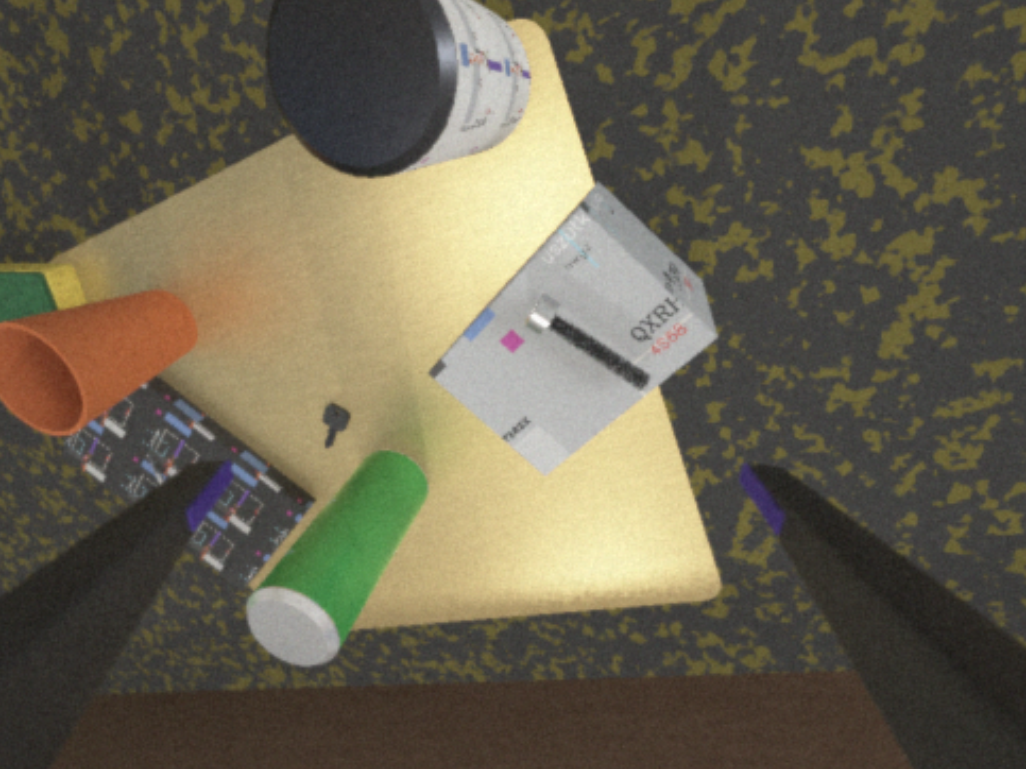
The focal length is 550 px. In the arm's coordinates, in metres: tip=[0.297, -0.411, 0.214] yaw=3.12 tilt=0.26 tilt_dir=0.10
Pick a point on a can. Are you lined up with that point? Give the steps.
Can: pixel (389, 64)
Where the gripper would land: (570, 291)
Offset right in the picture ~ -0.056 m
Offset up in the picture ~ 0.079 m
Picture right, in the arm's axes = (cos(yaw), sin(yaw)) = (cos(3.12), sin(3.12)) = (-1.000, 0.022)
Picture up, in the arm's axes = (-sin(yaw), cos(yaw)) = (-0.022, -1.000)
Move = offset right * picture right + offset up * picture up = -0.056 * (-1.000, 0.022) + 0.079 * (-0.022, -1.000) = (0.054, -0.080) m
Target = tip + move = (0.297, -0.411) + (0.054, -0.080) = (0.351, -0.491) m
Length of the move = sqrt(0.054**2 + (-0.080)**2) = 0.097 m
Lined up (within 0.02 m)? 0.097 >= 0.02, so no
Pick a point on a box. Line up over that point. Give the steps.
Box: pixel (600, 302)
Where the gripper would land: (570, 291)
Offset right in the picture ~ 0.012 m
Offset up in the picture ~ -0.004 m
Picture right, in the arm's axes = (cos(yaw), sin(yaw)) = (cos(3.12), sin(3.12)) = (-1.000, 0.022)
Picture up, in the arm's axes = (-sin(yaw), cos(yaw)) = (-0.022, -1.000)
Move = offset right * picture right + offset up * picture up = 0.012 * (-1.000, 0.022) + (-0.004) * (-0.022, -1.000) = (-0.012, 0.004) m
Target = tip + move = (0.297, -0.411) + (-0.012, 0.004) = (0.285, -0.407) m
Length of the move = sqrt((-0.012)**2 + 0.004**2) = 0.013 m
Lined up before moving (within 0.02 m)? 0.013 < 0.02, so yes
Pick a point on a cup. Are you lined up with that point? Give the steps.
Cup: pixel (94, 353)
Where the gripper would land: (570, 291)
Offset right in the picture ~ -0.264 m
Offset up in the picture ~ -0.061 m
Picture right, in the arm's axes = (cos(yaw), sin(yaw)) = (cos(3.12), sin(3.12)) = (-1.000, 0.022)
Picture up, in the arm's axes = (-sin(yaw), cos(yaw)) = (-0.022, -1.000)
Move = offset right * picture right + offset up * picture up = -0.264 * (-1.000, 0.022) + (-0.061) * (-0.022, -1.000) = (0.265, 0.055) m
Target = tip + move = (0.297, -0.411) + (0.265, 0.055) = (0.562, -0.356) m
Length of the move = sqrt(0.265**2 + 0.055**2) = 0.271 m
Lined up (within 0.02 m)? 0.271 >= 0.02, so no
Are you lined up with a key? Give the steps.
Key: pixel (334, 421)
Where the gripper would land: (570, 291)
Offset right in the picture ~ -0.168 m
Offset up in the picture ~ -0.135 m
Picture right, in the arm's axes = (cos(yaw), sin(yaw)) = (cos(3.12), sin(3.12)) = (-1.000, 0.022)
Picture up, in the arm's axes = (-sin(yaw), cos(yaw)) = (-0.022, -1.000)
Move = offset right * picture right + offset up * picture up = -0.168 * (-1.000, 0.022) + (-0.135) * (-0.022, -1.000) = (0.171, 0.131) m
Target = tip + move = (0.297, -0.411) + (0.171, 0.131) = (0.468, -0.280) m
Length of the move = sqrt(0.171**2 + 0.131**2) = 0.215 m
Lined up (within 0.02 m)? 0.215 >= 0.02, so no
